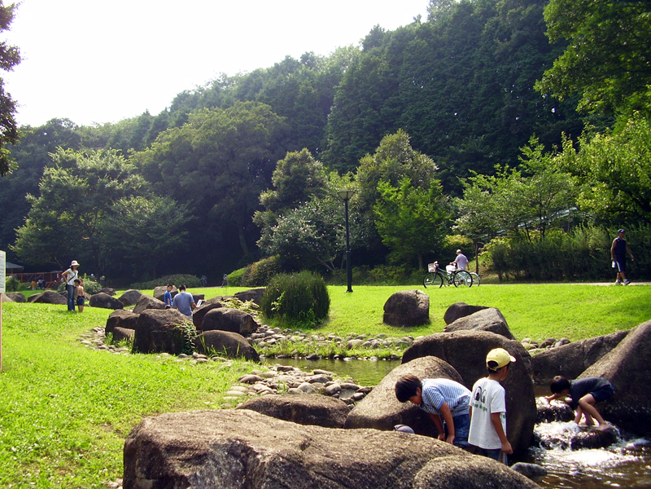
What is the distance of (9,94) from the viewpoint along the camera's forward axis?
1739 cm

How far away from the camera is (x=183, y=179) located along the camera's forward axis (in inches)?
2076

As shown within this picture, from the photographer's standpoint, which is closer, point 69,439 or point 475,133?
point 69,439

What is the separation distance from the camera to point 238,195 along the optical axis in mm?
52750

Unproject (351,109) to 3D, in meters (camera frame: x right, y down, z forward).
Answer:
(2.56, -13.02, 52.50)

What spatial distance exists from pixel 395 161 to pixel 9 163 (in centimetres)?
2615

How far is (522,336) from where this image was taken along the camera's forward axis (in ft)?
46.5

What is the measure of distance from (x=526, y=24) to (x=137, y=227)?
123 feet

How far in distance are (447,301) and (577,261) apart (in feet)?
25.6

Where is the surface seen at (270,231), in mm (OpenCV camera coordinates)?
(-4333, -1059, 42844)

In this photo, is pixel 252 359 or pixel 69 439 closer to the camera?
pixel 69 439

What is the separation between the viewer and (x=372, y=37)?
60.1 metres

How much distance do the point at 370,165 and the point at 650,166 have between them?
22.2 meters

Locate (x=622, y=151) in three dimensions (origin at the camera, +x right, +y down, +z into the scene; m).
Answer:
(11.36, -3.54, 20.80)

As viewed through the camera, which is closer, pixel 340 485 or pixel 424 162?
pixel 340 485

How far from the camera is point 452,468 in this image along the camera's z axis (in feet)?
11.5

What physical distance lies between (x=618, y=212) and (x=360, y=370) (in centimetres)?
1527

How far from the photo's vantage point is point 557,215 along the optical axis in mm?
28703

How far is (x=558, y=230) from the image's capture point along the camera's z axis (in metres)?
27.6

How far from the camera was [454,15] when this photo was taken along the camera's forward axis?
52.1 meters

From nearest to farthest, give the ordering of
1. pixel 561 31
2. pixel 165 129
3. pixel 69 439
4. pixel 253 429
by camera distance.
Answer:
pixel 253 429, pixel 69 439, pixel 561 31, pixel 165 129

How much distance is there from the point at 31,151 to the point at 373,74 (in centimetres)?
4064

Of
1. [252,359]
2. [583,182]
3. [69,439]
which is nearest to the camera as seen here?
[69,439]
